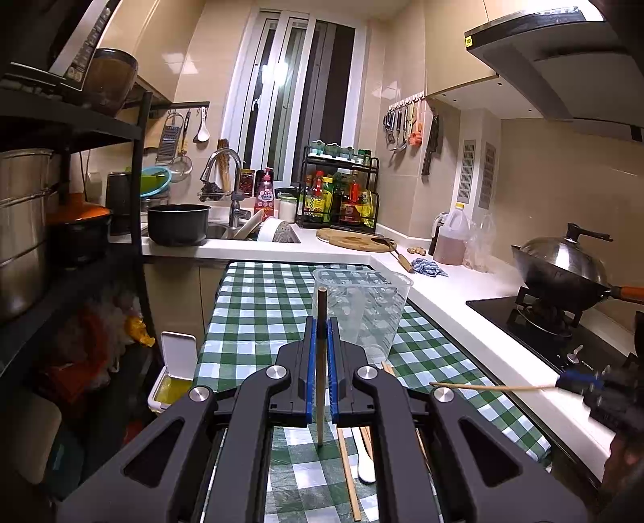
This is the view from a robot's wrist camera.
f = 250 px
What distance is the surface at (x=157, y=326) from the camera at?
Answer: 771 millimeters
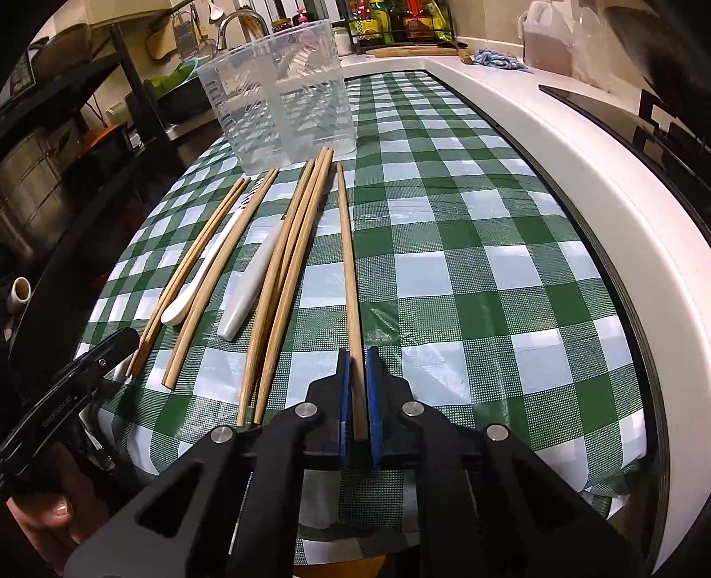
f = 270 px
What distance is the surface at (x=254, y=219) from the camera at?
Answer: 223 millimeters
